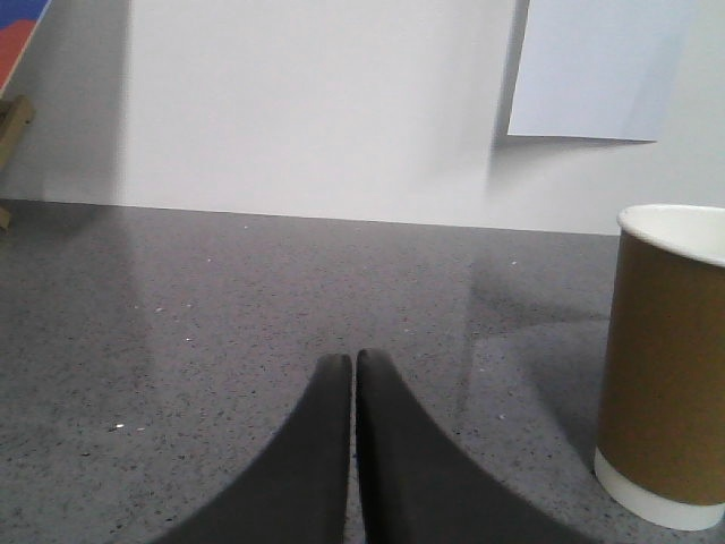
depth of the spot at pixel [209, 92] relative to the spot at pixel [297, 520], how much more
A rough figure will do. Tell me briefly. The spot at pixel [209, 92] sits 56 cm further back.
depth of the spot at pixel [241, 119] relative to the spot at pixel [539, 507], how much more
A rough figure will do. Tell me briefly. The spot at pixel [241, 119] sits 38 cm further back.
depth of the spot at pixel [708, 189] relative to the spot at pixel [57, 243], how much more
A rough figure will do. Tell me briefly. The spot at pixel [708, 189] sits 13 cm further back.
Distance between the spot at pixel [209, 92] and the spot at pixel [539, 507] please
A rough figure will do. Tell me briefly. Roughly 53 cm in a straight line.
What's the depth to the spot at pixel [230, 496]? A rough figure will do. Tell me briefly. Estimated at 7 cm.
